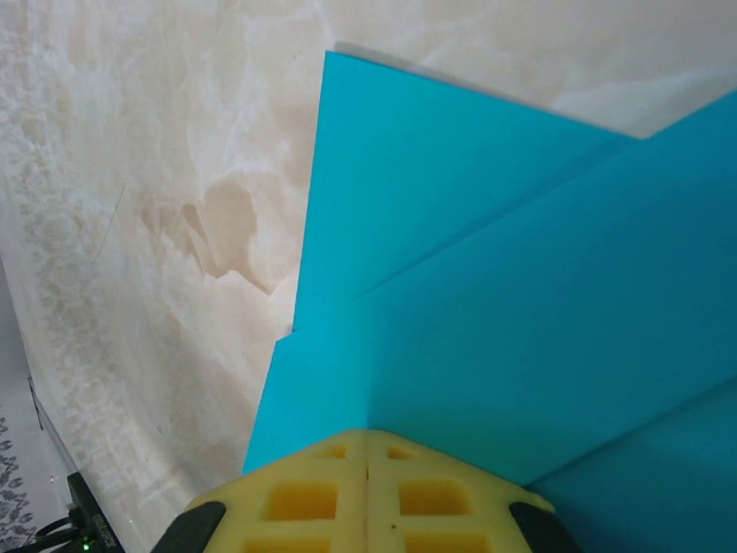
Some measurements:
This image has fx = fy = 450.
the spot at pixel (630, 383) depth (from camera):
6 centimeters
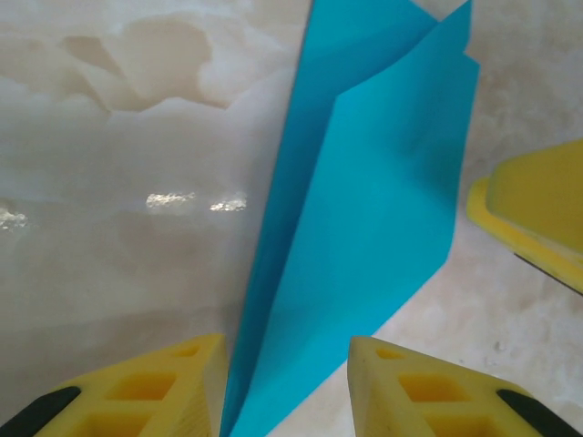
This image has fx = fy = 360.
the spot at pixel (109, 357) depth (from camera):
10 centimeters
